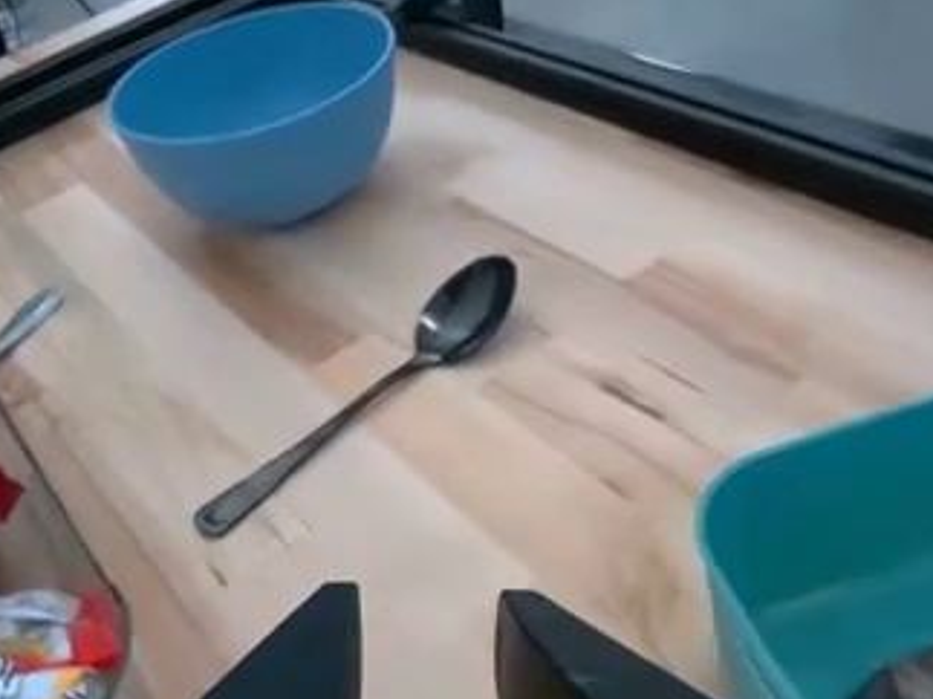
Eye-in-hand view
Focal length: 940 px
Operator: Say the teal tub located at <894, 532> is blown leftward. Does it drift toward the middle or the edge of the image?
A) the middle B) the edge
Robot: A
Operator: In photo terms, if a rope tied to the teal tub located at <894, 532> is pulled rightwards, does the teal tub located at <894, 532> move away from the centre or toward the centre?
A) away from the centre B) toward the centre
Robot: A
